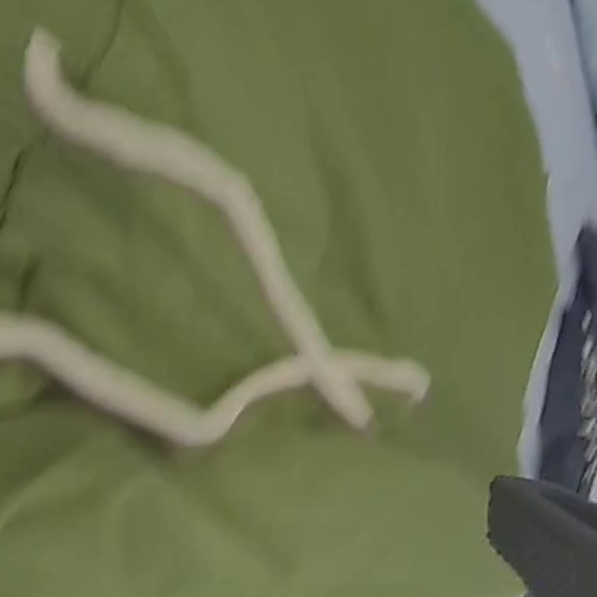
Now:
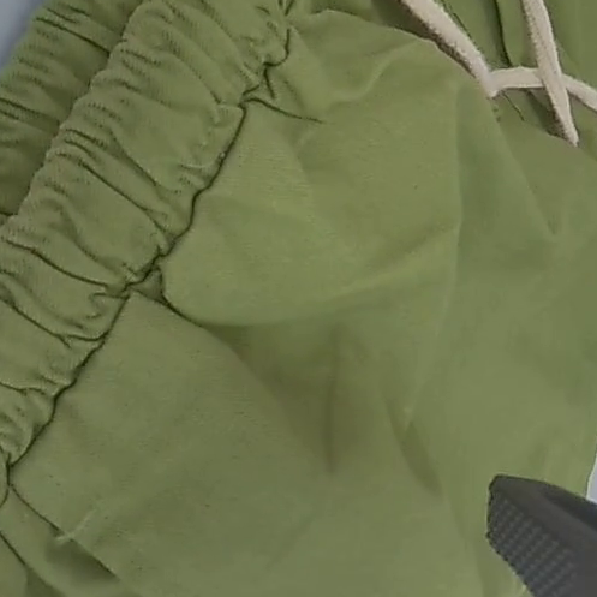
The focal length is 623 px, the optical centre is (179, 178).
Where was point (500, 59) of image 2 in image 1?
[254, 366]
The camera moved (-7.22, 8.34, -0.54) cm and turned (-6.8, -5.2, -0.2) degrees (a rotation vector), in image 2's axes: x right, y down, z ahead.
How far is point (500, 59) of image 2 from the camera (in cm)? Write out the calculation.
Match in image 1: (254, 366)
Lens distortion: too large to triangulate
Depth ≈ 21.1 cm
